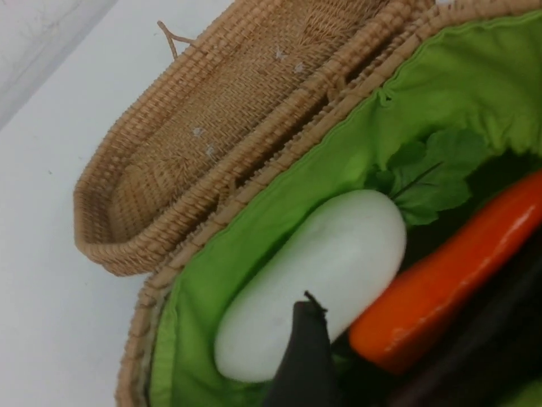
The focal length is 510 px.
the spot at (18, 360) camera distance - 41.4 centimetres
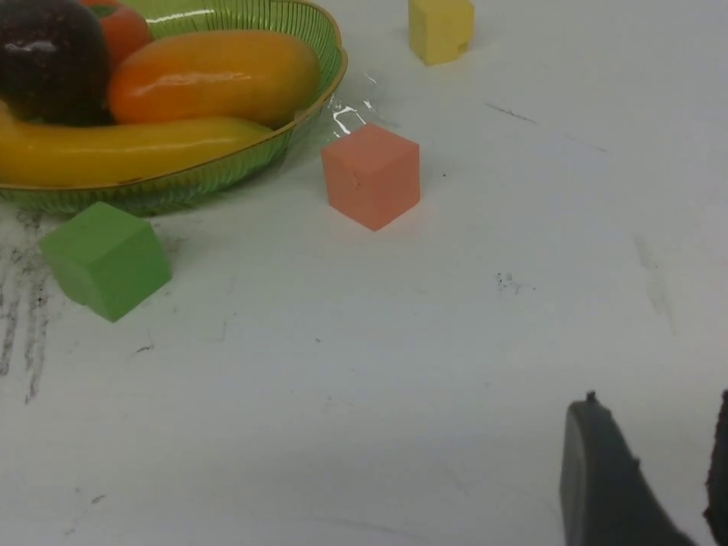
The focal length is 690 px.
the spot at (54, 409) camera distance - 28.5 centimetres
